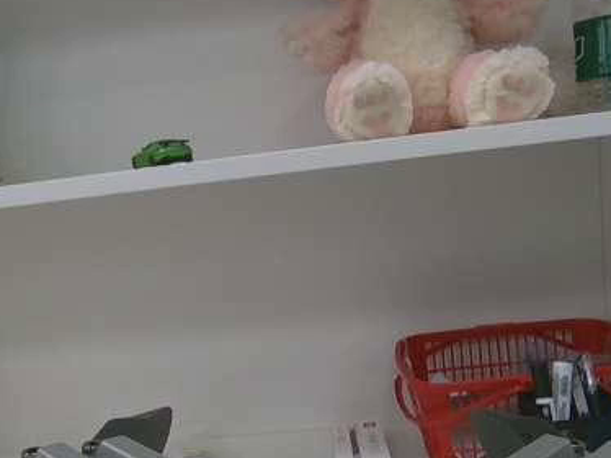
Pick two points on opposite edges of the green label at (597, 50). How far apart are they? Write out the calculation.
Actual size ~ 5.3 cm
Edge pixels: (595, 18), (600, 78)
Apparent size = sqrt((600 - 595)**2 + (78 - 18)**2) = 60 px
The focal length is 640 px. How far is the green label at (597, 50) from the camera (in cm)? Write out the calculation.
Depth = focal length * actual size / apparent size = 640 * 5.3 / 60 = 56.5 cm
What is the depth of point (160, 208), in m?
0.78
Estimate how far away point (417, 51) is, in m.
0.58
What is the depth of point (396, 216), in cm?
76.0
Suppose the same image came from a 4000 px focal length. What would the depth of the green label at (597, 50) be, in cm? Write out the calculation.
Depth = focal length * actual size / apparent size = 4000 * 5.3 / 60 = 353.3 cm
